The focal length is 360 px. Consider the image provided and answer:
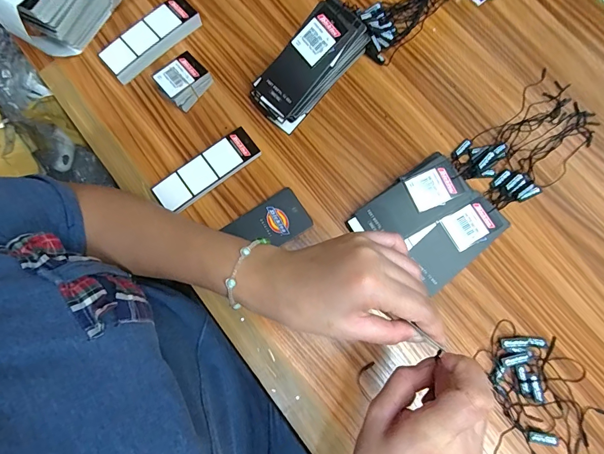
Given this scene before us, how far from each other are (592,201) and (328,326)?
362mm

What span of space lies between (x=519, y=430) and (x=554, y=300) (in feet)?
0.444

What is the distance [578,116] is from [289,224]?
1.155 ft

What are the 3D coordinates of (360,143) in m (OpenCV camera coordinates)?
(0.067, -0.095, 0.420)

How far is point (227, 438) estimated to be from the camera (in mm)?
296

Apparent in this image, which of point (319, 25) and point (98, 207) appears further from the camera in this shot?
point (319, 25)

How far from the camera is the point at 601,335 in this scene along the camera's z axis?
0.386 m

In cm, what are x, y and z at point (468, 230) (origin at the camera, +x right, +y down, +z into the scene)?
(16.8, 0.4, 37.6)

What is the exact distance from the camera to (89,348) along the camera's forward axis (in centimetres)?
20.5

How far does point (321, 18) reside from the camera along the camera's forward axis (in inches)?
14.30

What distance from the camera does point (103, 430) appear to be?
0.644 ft

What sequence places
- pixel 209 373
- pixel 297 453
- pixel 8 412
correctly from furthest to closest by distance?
1. pixel 297 453
2. pixel 209 373
3. pixel 8 412

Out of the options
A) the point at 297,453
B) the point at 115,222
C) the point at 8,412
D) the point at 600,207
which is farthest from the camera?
the point at 297,453

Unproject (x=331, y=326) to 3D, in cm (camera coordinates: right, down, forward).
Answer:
(1.9, 6.5, 24.0)

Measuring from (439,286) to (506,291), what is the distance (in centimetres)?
7.7

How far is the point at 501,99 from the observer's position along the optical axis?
0.431 metres

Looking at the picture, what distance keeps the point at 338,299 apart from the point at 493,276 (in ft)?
0.815

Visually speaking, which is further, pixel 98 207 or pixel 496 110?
pixel 496 110

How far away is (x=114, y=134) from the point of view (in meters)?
0.416

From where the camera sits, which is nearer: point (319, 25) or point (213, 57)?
point (319, 25)

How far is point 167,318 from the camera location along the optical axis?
35.8cm

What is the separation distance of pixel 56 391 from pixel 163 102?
1.084ft

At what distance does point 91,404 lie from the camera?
19.7 cm
